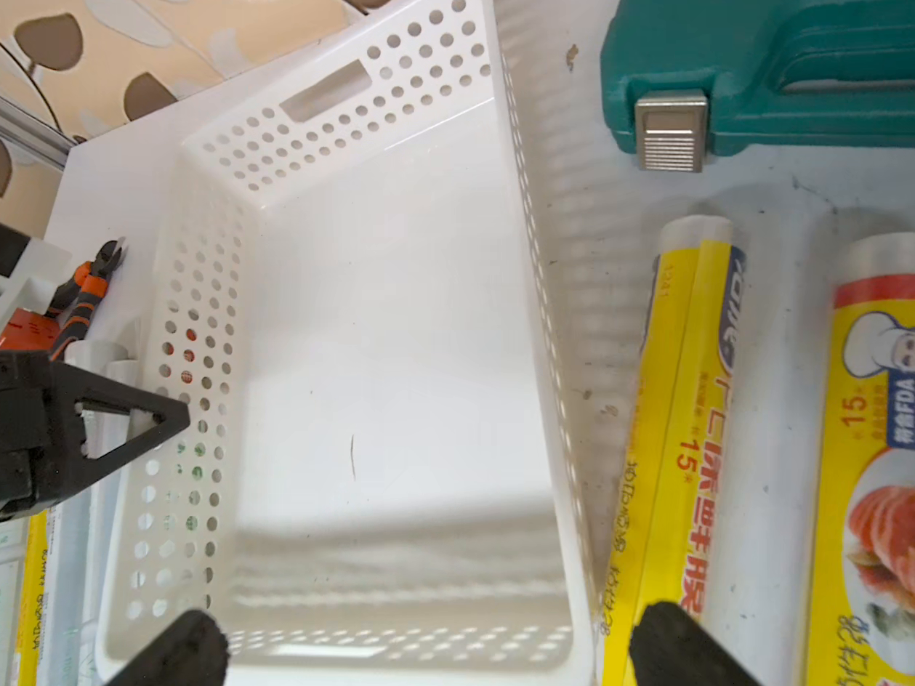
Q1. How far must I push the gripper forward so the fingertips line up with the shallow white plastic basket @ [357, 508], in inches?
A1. 6.7

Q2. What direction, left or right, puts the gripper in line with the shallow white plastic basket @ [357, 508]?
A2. left

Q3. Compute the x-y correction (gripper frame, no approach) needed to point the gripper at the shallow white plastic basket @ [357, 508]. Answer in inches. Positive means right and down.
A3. (-1.5, 4.8)

